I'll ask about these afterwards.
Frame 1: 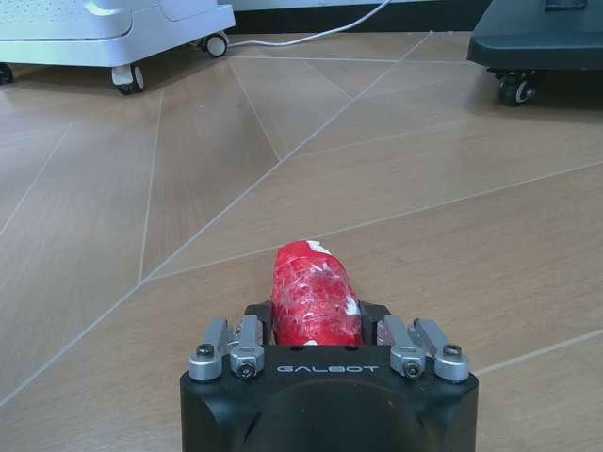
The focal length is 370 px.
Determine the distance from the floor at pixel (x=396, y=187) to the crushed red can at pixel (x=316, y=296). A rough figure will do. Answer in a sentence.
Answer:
The crushed red can at pixel (x=316, y=296) lies at a distance from the floor at pixel (x=396, y=187) of about 180 mm.
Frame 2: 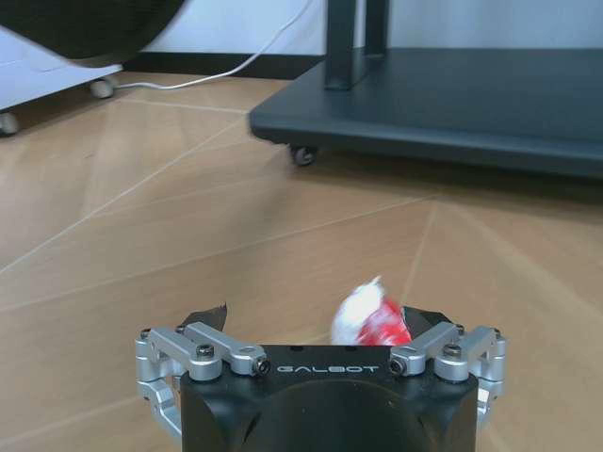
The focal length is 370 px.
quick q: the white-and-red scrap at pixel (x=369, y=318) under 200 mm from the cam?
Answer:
no
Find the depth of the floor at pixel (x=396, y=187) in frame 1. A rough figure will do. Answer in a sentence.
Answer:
The range from the camera to the floor at pixel (x=396, y=187) in frame 1 is 331 mm.
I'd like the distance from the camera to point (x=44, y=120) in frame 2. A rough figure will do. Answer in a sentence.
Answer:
The picture puts point (x=44, y=120) in frame 2 at a depth of 793 mm.
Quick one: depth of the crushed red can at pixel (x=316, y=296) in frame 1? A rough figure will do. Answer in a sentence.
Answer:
The crushed red can at pixel (x=316, y=296) in frame 1 has a depth from the camera of 186 mm.
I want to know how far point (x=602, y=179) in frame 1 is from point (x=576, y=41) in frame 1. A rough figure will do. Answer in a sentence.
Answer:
distance from point (x=602, y=179) in frame 1 to point (x=576, y=41) in frame 1 is roughly 143 mm
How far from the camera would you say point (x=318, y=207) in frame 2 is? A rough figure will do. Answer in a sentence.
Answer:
The distance between the lens and point (x=318, y=207) in frame 2 is 437 mm.
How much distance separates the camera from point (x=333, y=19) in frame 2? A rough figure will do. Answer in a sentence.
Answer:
Measured from the camera, point (x=333, y=19) in frame 2 is 479 mm away.
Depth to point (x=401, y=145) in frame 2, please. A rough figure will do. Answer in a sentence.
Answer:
Seen from the camera, point (x=401, y=145) in frame 2 lies at a depth of 396 mm.
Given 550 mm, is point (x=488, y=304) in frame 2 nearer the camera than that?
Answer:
yes
